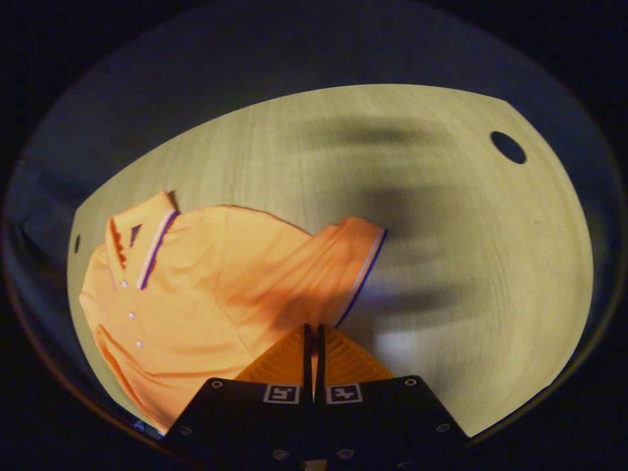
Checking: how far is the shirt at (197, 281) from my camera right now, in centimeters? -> 16.8cm
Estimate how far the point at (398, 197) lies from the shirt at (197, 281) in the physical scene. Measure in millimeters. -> 193mm
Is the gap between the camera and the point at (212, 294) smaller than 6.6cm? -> no
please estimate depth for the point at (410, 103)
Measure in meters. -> 0.188m
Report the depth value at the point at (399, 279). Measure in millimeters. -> 138mm
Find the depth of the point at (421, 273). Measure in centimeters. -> 13.5cm
